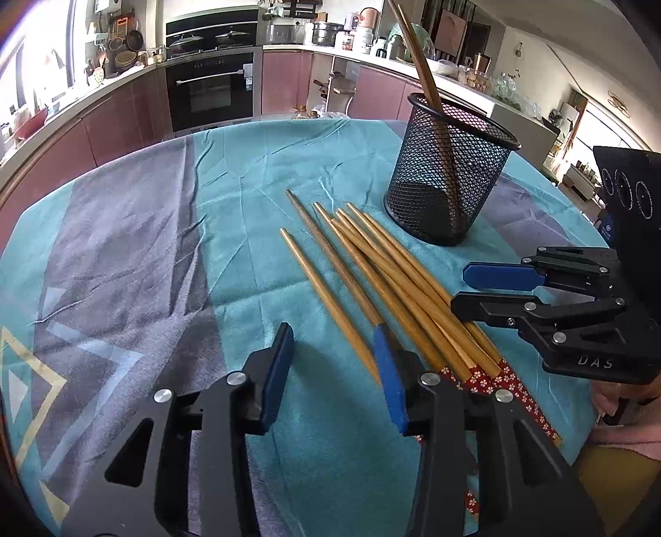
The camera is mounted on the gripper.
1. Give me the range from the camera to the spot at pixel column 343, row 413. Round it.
10 centimeters.
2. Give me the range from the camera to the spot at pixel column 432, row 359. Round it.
12 centimeters.
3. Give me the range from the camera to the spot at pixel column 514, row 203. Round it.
26 centimeters.
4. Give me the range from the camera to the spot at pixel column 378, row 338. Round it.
11 centimeters.
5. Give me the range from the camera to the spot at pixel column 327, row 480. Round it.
8 centimeters.
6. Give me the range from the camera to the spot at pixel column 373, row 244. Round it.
17 centimeters.
